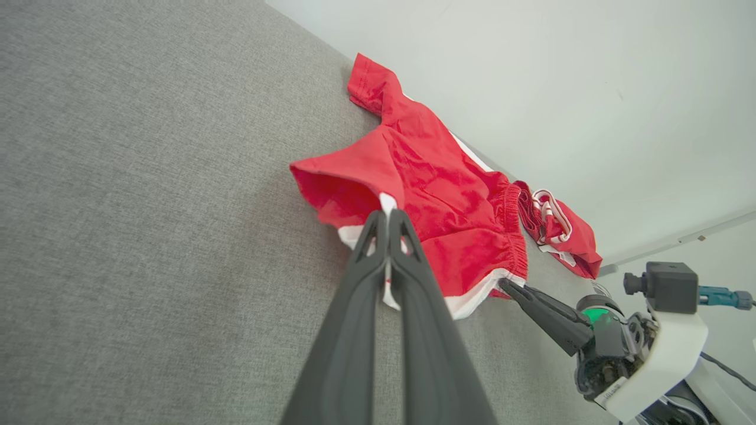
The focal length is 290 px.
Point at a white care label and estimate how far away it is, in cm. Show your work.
Position in the image: (605, 396)
Edges: (598, 404), (622, 376)
Apparent span = sqrt((622 - 598)**2 + (404 - 376)**2) = 37 px
Real span ~ 2.7 cm
Distance from the camera = focal length * real span / apparent span = 290 * 2.7 / 37 = 21.2 cm
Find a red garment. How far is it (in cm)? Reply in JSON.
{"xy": [560, 232], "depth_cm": 42.6}
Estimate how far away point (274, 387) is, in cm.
15.3
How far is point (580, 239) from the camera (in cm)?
44.8
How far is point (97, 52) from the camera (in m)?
0.167
